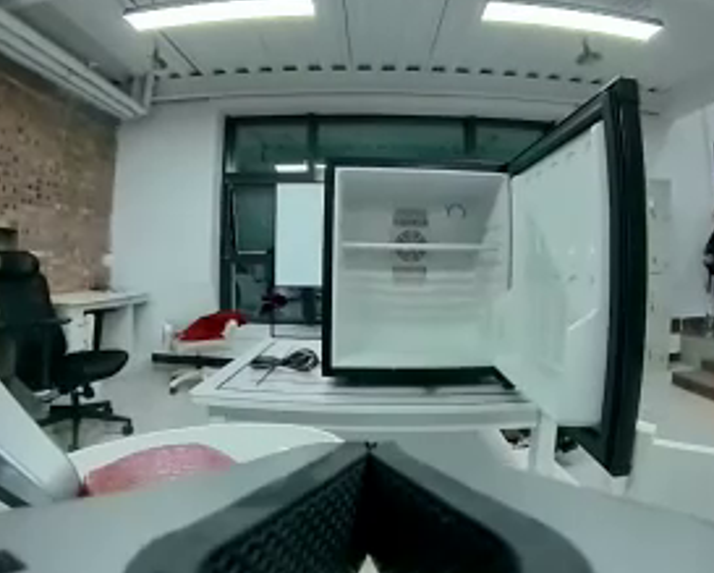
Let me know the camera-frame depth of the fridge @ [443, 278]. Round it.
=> 102 cm
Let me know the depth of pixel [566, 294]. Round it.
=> 54 cm
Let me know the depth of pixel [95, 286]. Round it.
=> 358 cm
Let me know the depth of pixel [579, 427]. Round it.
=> 46 cm
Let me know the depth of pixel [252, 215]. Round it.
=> 395 cm
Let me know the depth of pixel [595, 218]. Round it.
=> 45 cm
